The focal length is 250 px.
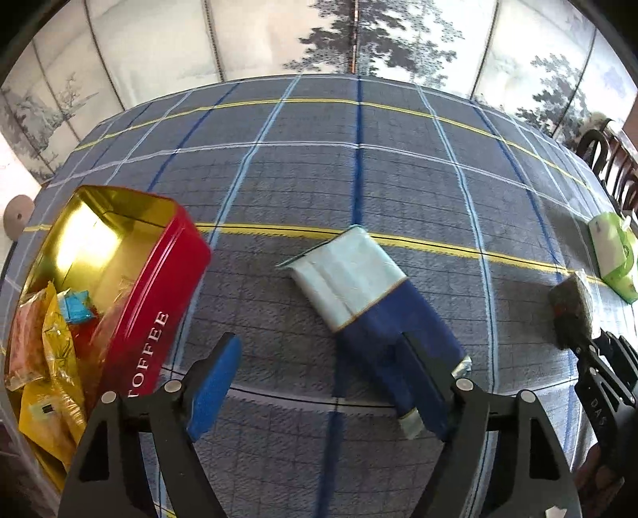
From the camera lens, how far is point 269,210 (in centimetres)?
18.0

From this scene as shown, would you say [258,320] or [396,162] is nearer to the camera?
[258,320]

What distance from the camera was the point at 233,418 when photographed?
0.12 metres

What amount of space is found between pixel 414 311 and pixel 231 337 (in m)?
0.10

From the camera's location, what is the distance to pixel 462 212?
0.18 meters

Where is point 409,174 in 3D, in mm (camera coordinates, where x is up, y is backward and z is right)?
(86, -198, 82)

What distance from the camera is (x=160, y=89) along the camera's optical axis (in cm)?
63.9

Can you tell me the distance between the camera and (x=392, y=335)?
121 mm

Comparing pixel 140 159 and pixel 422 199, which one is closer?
pixel 422 199

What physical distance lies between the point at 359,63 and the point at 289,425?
924 millimetres

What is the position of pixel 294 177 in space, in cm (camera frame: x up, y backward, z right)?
(7.9, -19.6, -1.9)

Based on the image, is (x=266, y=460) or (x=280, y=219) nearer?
(x=266, y=460)

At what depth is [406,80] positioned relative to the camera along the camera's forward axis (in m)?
0.64

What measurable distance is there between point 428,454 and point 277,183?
224 millimetres

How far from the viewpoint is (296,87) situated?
0.29 metres

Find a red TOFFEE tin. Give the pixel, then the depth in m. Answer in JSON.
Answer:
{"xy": [152, 315], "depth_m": 0.112}

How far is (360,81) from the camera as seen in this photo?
30.6 cm

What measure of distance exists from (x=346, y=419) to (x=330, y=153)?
0.697 ft
